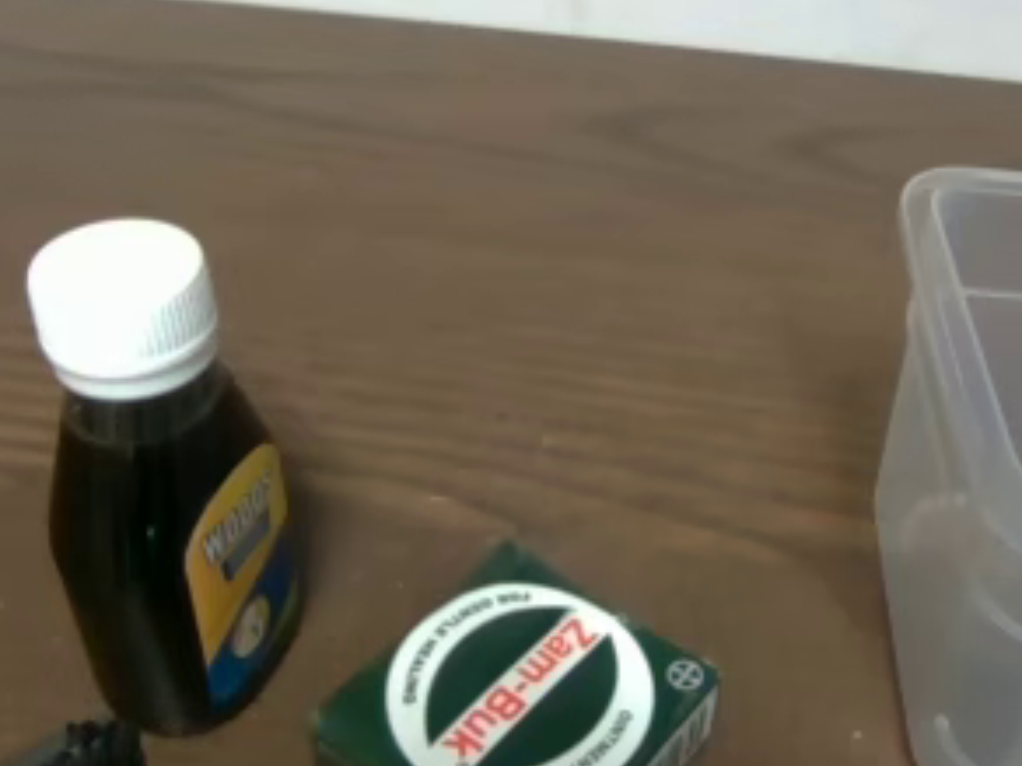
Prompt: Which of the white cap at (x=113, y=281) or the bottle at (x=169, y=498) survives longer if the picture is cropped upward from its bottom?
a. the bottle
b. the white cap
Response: b. the white cap

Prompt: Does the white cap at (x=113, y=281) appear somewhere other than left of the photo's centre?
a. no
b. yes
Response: a. no

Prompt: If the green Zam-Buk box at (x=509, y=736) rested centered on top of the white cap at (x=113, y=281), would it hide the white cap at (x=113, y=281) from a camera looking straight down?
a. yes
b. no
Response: a. yes

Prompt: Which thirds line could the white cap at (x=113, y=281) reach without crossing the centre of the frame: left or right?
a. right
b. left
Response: b. left

